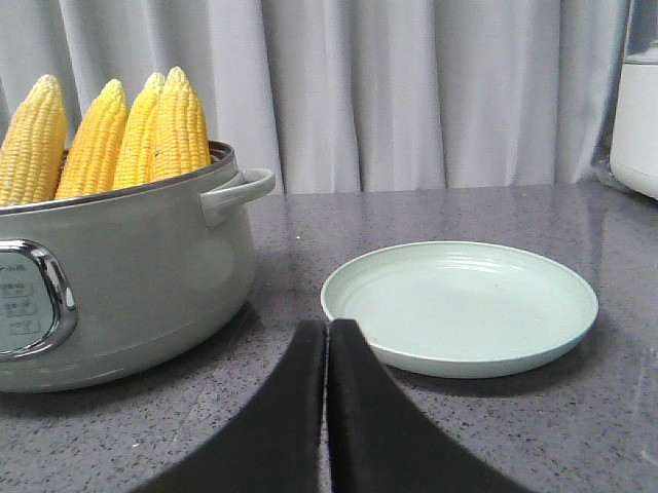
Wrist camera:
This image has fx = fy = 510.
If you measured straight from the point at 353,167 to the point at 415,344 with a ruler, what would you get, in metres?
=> Approximately 0.461 m.
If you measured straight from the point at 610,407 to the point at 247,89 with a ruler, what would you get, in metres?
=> Approximately 0.626 m.
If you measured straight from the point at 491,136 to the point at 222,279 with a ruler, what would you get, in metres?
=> Approximately 0.527 m.
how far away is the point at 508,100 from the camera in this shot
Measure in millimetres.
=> About 729 mm.
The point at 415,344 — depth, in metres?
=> Close to 0.357 m.
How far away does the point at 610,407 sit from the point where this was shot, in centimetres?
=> 29.4 cm.
